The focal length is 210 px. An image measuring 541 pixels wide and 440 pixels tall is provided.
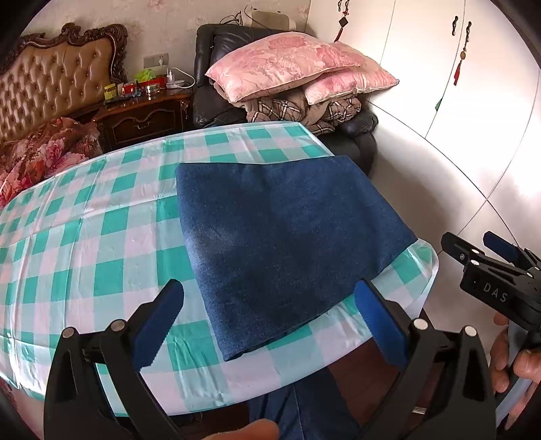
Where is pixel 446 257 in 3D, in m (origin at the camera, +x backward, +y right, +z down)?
(-0.730, 0.848, 0.166)

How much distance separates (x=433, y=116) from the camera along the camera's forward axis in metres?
0.626

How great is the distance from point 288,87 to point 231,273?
754 millimetres

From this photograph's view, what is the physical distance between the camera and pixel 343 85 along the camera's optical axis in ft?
2.388

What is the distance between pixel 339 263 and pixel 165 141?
0.503 metres

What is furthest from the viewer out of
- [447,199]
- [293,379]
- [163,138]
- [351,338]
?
[447,199]

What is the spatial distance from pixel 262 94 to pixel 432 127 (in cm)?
76.4

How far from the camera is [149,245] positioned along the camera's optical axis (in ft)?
0.911

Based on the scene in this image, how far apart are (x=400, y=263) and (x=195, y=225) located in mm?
328

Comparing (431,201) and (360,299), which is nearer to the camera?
(360,299)

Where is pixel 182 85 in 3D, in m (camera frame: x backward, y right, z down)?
(-0.971, -0.525, -0.823)

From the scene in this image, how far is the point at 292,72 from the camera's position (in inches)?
25.04

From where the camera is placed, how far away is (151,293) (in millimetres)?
232

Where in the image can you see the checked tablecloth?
(85, 244)

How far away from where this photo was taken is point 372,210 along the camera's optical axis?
0.321 metres

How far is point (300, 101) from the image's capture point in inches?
30.62

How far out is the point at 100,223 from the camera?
0.942ft

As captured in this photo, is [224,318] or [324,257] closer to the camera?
[224,318]
